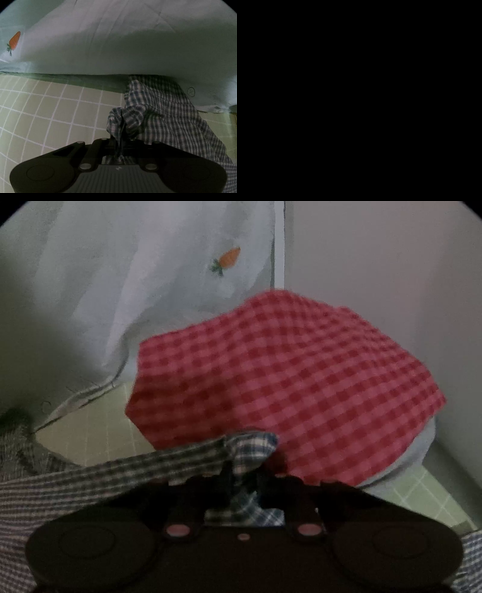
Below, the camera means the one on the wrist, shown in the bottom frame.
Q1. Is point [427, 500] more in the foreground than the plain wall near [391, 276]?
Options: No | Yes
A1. Yes

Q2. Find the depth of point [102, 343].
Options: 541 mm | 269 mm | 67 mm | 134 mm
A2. 269 mm

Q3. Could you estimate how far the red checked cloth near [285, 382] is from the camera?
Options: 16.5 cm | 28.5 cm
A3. 16.5 cm

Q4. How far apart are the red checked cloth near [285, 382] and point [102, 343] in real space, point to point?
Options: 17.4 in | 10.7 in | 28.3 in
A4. 10.7 in

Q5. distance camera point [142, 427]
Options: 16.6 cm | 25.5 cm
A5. 16.6 cm

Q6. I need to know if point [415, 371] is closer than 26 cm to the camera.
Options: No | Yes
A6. Yes

